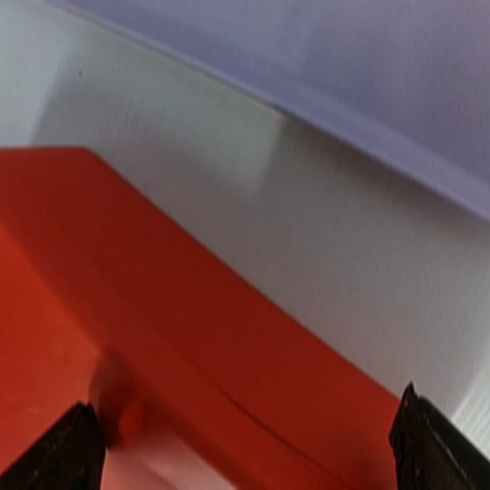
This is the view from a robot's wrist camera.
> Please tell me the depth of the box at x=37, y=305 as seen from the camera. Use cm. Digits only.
9.7
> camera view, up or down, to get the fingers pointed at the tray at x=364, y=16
up
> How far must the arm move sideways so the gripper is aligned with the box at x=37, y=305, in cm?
4.9 to the left
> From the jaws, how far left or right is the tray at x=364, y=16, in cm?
3.5 to the right
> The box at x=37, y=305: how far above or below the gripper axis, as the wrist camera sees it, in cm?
2.3 up
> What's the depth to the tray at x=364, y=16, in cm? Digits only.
12.2
